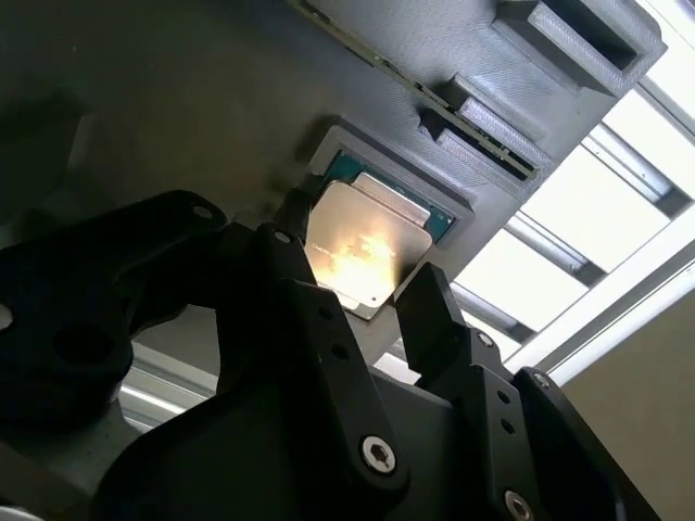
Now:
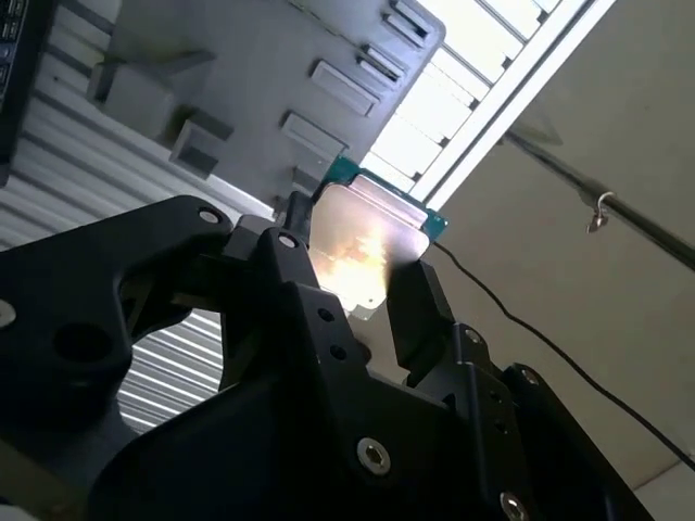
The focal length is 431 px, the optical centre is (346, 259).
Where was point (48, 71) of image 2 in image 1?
out of view
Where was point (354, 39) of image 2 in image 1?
[419, 70]
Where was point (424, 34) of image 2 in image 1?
[623, 60]
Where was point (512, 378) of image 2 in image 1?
on the gripper
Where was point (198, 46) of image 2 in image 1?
[34, 89]
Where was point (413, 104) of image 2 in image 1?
[539, 208]
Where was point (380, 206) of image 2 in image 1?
moved
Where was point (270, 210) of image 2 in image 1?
hidden
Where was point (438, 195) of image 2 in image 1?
[564, 366]
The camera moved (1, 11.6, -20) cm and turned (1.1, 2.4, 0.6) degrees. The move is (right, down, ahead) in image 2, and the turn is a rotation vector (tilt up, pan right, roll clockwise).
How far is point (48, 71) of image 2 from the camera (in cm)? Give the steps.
In image 1: out of view, so can't triangulate
Depth by eye ≈ 34.2 cm
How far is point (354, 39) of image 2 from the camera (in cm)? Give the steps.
In image 1: (419, 70)
Lens distortion: small
Without the rotation = (419, 70) rotated by (-1.1, -2.4, -0.6) degrees = (398, 80)
Parallax in x = 398 - 354 = 44 px
Pixels from centre = 398 - 346 = 52 px
Depth = (focal length * move right - pixels from centre * move ahead) / parallax = (431 * 1 - 52 * (-20)) / 44 = (431 - (-1040)) / 44 = 1471 / 44 = 33.4 cm
